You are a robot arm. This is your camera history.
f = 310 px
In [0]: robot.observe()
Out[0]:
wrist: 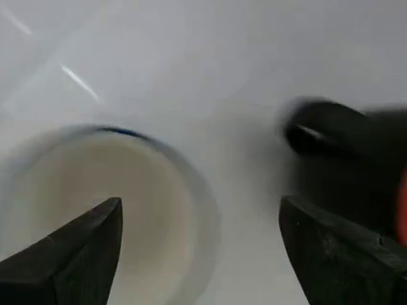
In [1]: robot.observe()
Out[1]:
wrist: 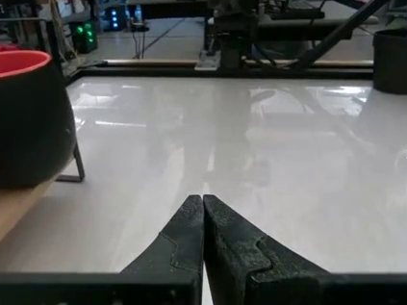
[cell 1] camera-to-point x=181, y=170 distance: 37.8 centimetres
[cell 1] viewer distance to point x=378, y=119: 49.7 centimetres
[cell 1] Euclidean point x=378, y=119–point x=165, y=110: 33.4 centimetres
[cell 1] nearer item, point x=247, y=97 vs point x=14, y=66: Point x=14, y=66
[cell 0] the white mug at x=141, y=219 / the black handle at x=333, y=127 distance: 13.6 centimetres
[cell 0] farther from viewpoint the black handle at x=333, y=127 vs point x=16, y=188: Point x=16, y=188
